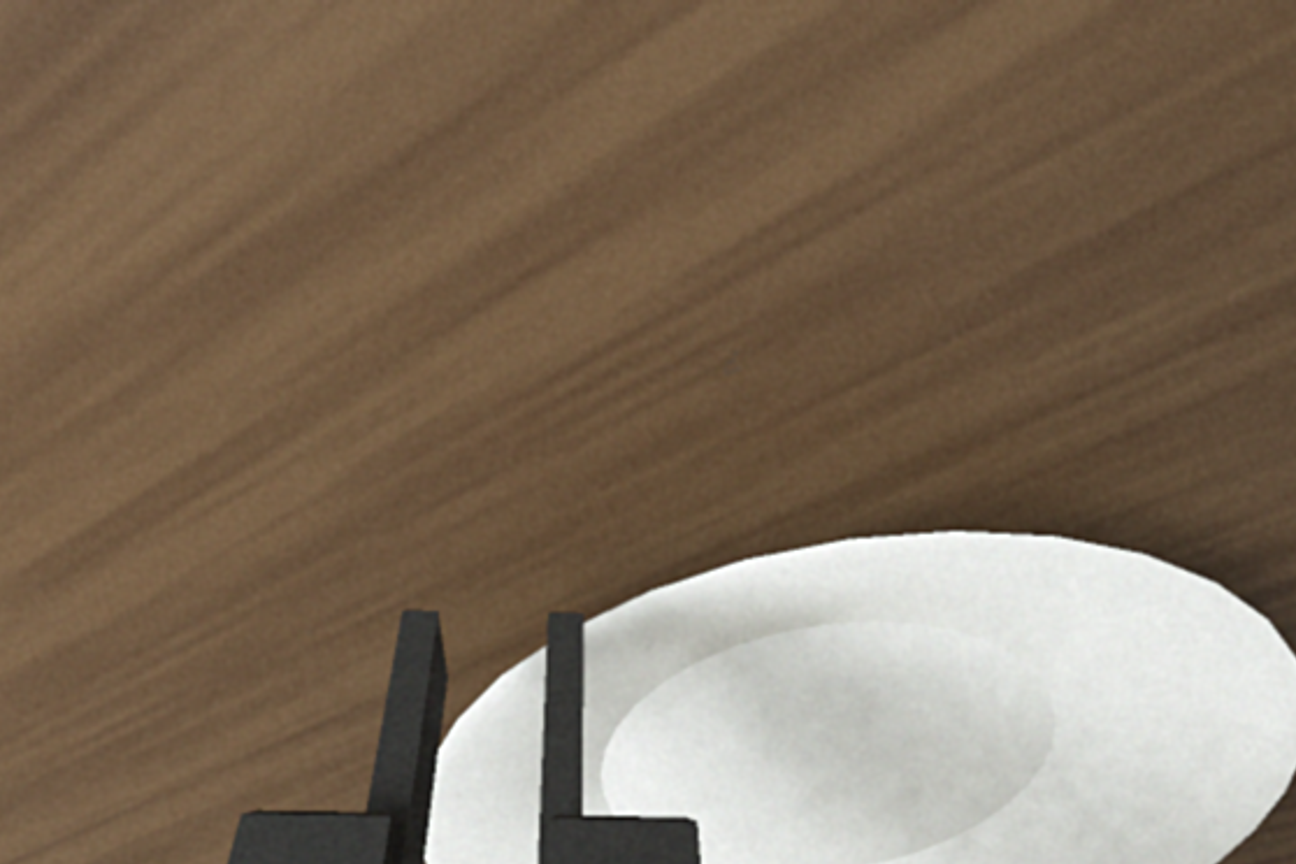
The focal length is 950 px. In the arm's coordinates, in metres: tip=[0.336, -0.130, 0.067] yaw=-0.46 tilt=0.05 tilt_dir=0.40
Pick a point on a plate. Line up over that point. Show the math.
Plate: pixel (897, 753)
Spot straight below the gripper: (504, 482)
Offset right in the image ≈ 0.074 m
Offset up in the image ≈ -0.066 m
Image right, in the arm's axes = (cos(yaw), sin(yaw)) = (cos(-0.46), sin(-0.46)) = (0.896, -0.444)
Image up, in the arm's axes = (-sin(yaw), cos(yaw)) = (0.444, 0.896)
Move = offset right · image right + offset up · image up = 0.074 · (0.896, -0.444) + (-0.066) · (0.444, 0.896) = (0.037, -0.092) m
Target = tip + move = (0.336, -0.130) + (0.037, -0.092) = (0.373, -0.222) m
Length of the move = √(0.037² + (-0.092)²) = 0.099 m
Lined up before moving (within 0.02 m)? 0.099 ≥ 0.02, so no
